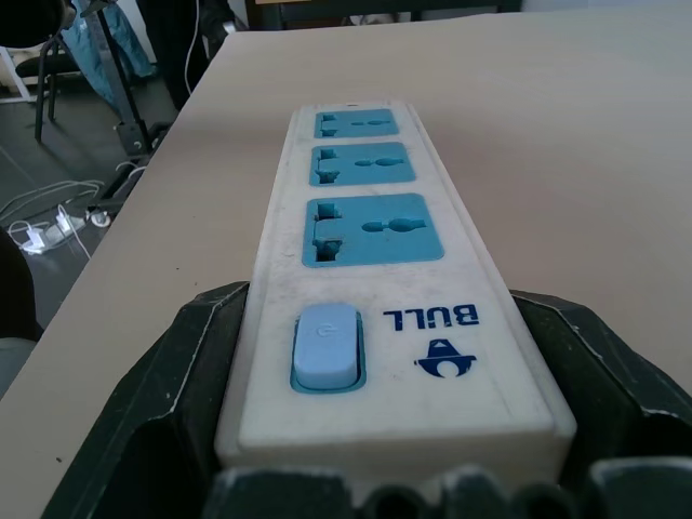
From the camera, how far is the spot at 319,211, in centimeters? Roughly is fine.
Somewhere near 12 centimetres.
Is the spot at 254,277 farther from the camera than the spot at 225,66?
No
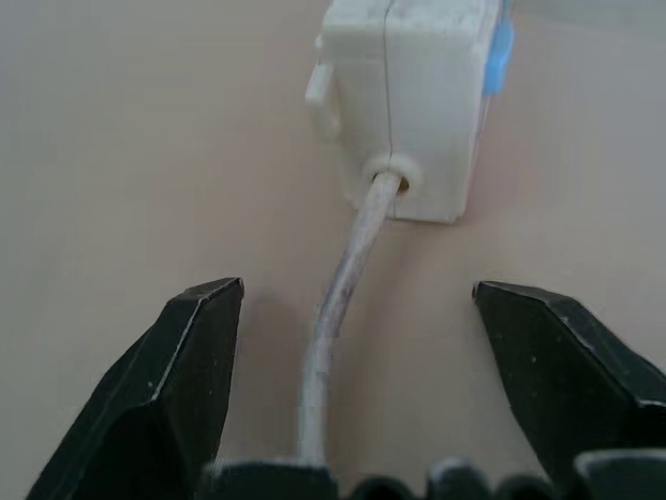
From the camera, how far is the spot at 328,324, in centimeters? Roughly is fine.
Somewhere near 8 centimetres.
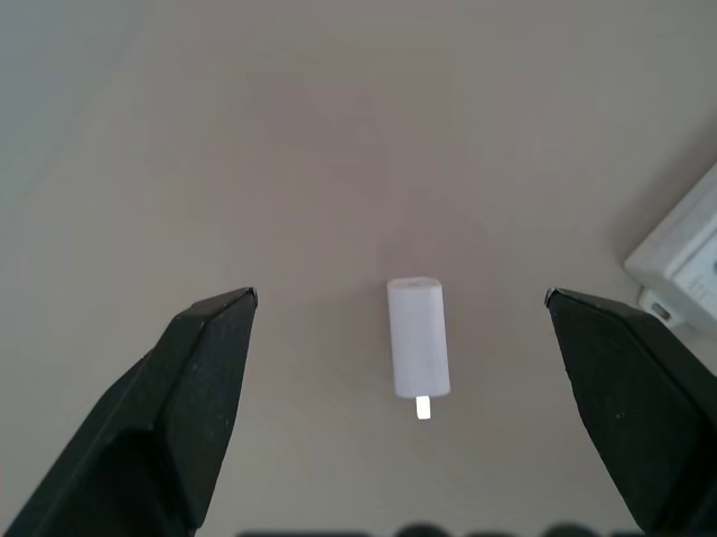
From the camera, how far is the spot at 198,375, in centimeters? Roughly is fine.
Somewhere near 7 centimetres.
